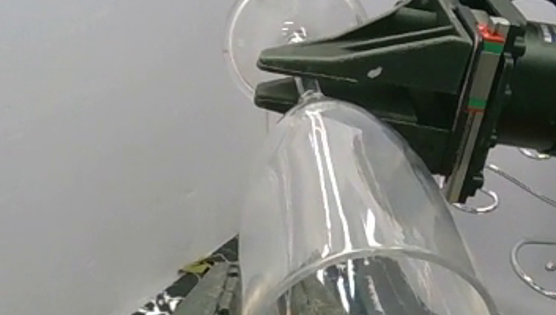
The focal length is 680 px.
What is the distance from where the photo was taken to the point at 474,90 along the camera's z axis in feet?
0.879

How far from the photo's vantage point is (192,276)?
932mm

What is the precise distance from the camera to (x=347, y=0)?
30.8 centimetres

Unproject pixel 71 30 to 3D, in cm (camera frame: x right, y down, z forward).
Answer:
(-20.7, -12.6, 69.0)

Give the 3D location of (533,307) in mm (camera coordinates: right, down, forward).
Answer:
(319, 189, 842)

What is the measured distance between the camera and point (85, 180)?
75.5 centimetres

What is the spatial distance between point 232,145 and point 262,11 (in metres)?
0.652

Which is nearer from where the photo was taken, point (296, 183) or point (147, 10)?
point (296, 183)

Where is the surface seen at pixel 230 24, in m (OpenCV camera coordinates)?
(-0.022, -0.060, 0.315)

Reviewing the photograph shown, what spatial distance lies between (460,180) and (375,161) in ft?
0.391

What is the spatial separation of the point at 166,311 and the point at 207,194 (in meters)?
0.170

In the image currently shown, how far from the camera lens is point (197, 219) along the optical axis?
0.935 meters

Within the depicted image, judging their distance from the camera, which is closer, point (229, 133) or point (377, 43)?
point (377, 43)

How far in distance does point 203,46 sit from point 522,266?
0.479 meters

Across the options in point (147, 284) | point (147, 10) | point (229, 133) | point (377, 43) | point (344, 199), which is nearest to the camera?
point (344, 199)

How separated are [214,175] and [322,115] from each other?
0.741 metres

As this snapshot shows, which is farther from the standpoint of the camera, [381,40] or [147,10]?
[147,10]

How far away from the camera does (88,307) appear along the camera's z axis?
803 mm

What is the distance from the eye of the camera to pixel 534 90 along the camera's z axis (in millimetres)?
286

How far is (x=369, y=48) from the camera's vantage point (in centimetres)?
28.3

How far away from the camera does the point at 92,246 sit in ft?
2.574

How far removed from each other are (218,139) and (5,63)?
345 mm

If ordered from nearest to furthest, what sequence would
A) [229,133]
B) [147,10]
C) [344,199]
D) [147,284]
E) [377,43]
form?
[344,199], [377,43], [147,10], [147,284], [229,133]
